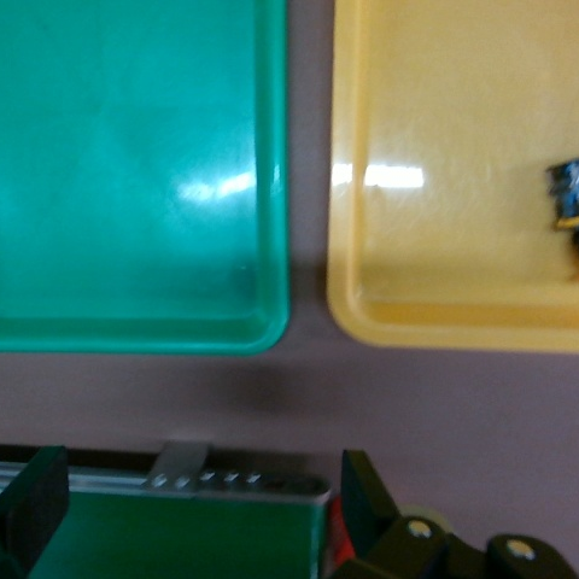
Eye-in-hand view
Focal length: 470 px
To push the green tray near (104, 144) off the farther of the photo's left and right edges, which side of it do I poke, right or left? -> left
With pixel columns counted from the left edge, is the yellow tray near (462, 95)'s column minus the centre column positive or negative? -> positive
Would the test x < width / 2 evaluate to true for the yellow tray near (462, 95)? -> no
